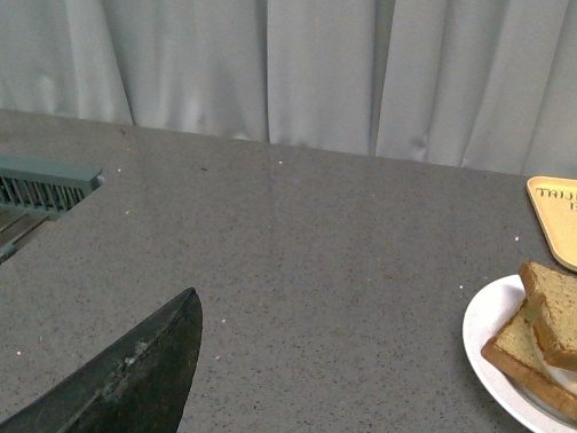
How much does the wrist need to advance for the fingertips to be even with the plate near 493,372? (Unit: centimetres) 18.7
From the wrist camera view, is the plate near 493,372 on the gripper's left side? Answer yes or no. no
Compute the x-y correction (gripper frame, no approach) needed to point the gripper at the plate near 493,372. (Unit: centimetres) 11.2 to the right / 23.2 down
